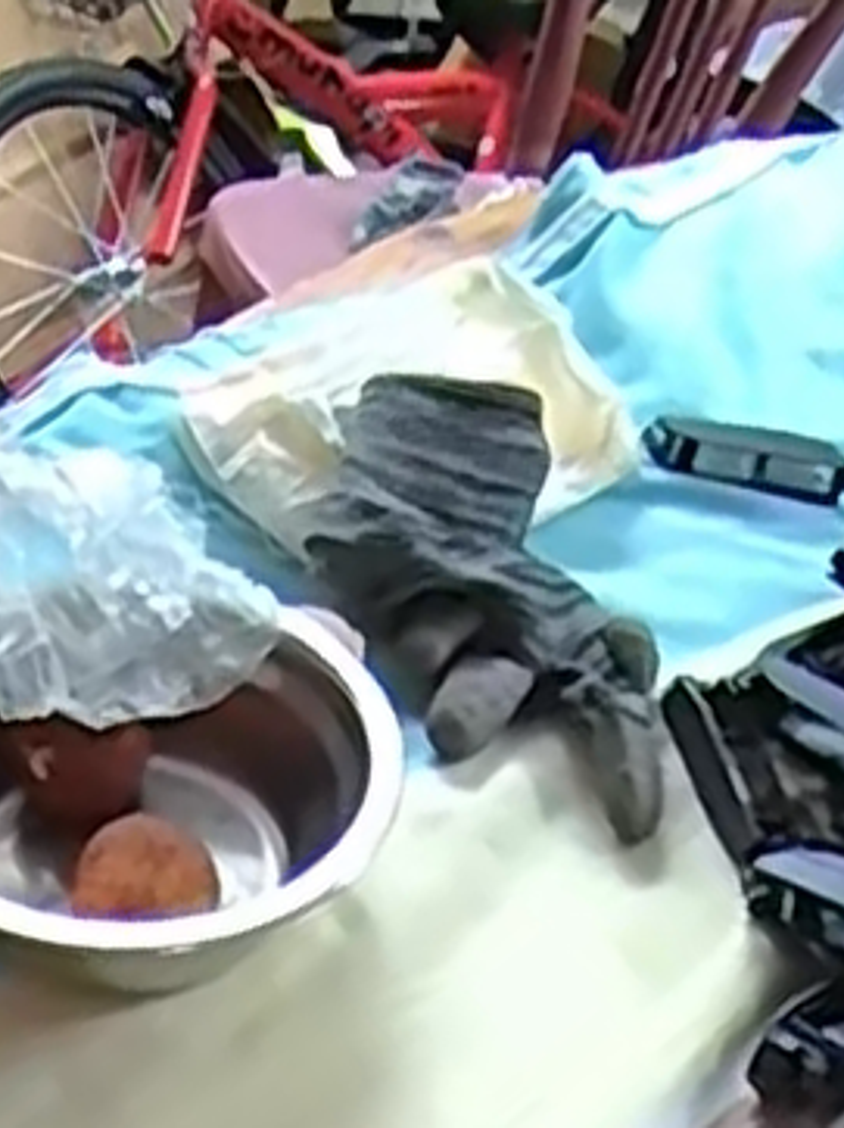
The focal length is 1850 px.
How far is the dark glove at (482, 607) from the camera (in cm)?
55.8
